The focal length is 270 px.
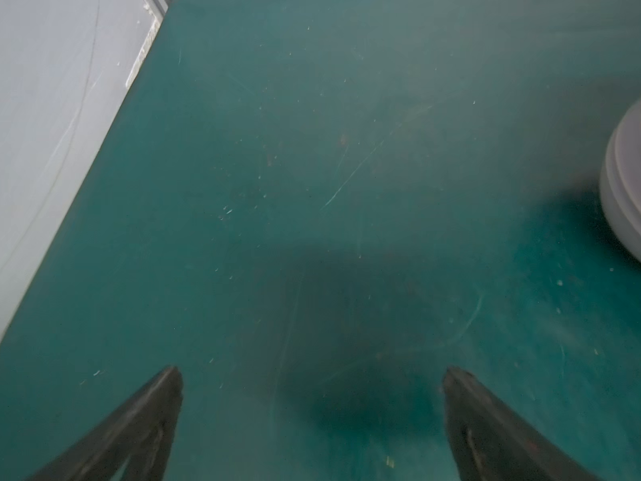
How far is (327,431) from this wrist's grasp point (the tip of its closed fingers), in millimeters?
69

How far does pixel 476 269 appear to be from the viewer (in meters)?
0.162

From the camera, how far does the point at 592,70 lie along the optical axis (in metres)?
0.197

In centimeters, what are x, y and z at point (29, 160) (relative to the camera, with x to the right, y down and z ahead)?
(-30.3, -7.8, 27.1)

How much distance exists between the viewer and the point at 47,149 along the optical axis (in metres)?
0.283

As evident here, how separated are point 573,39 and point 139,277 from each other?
38.1 cm

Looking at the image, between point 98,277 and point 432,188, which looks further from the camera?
point 98,277

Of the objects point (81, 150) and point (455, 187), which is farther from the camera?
point (81, 150)

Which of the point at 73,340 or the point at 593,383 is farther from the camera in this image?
the point at 73,340

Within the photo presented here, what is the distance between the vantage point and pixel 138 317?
0.192m

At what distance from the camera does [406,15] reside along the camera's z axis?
0.258 meters

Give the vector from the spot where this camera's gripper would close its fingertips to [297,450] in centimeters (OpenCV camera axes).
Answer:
(-1.0, 5.7, 4.9)

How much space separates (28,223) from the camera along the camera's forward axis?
0.836ft

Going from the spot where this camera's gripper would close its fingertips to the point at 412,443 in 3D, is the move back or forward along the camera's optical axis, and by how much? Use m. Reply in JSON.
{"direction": "forward", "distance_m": 0.041}

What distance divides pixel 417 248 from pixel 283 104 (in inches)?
6.70

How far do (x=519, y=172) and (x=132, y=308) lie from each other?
0.933 feet

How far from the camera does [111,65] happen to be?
33.5 cm

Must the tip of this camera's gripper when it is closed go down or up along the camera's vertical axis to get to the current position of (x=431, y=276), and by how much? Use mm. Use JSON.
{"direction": "up", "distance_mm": 28}

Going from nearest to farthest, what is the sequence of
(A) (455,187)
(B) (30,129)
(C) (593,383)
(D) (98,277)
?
1. (C) (593,383)
2. (A) (455,187)
3. (D) (98,277)
4. (B) (30,129)

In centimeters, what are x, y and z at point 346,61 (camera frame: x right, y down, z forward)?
(2.4, -15.7, 24.9)

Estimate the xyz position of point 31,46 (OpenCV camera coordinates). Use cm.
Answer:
(-30.9, -19.4, 27.4)

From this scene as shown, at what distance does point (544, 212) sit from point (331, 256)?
0.436 feet

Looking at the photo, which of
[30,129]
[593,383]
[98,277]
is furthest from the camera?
[30,129]

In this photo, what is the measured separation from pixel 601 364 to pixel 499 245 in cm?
6.8

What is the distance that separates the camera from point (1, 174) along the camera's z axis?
0.251 metres

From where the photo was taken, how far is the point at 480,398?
74mm

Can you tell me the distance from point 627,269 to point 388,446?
155 mm
